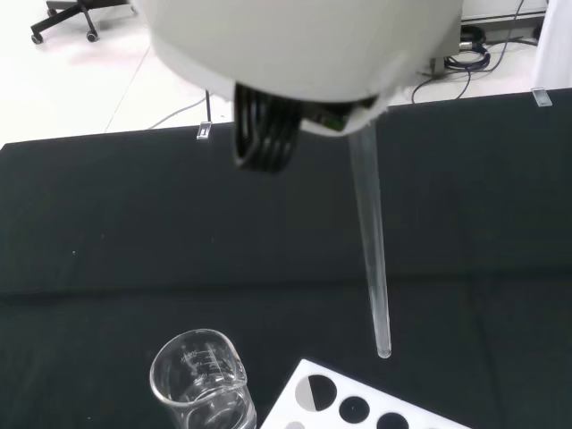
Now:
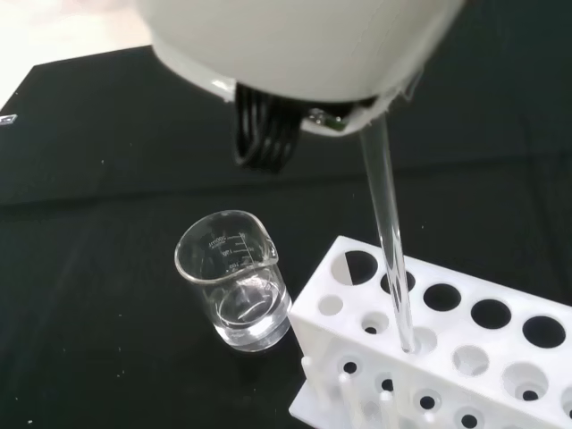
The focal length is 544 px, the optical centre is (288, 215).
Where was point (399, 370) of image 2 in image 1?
out of view
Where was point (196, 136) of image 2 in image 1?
[166, 231]
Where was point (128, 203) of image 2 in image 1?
[97, 298]
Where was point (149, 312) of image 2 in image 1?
[116, 416]
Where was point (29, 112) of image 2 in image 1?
[1, 190]
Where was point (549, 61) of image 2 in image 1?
[487, 182]
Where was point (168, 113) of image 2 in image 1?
[139, 206]
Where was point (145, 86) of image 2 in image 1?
[117, 175]
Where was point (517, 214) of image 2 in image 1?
[458, 331]
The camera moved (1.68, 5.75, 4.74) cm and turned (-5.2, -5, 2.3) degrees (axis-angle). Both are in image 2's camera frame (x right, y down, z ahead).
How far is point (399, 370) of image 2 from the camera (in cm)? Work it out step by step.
Same point in image 1: out of view, so can't triangulate
Depth ≈ 32.1 cm
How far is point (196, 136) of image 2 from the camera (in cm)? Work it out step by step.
Same point in image 1: (166, 231)
Lens distortion: small
Without the rotation = (166, 231) rotated by (5.2, 5, -2.3) degrees = (215, 186)
Parallax in y = 186 - 136 = 50 px
Pixels from centre = 186 - 215 = -29 px
Depth = (focal length * move down - pixels from centre * move ahead) / parallax = (544 * 5.75 - (-29) * 4.74) / 50 = (3128 - (-137.46)) / 50 = 3265.46 / 50 = 65.3 cm
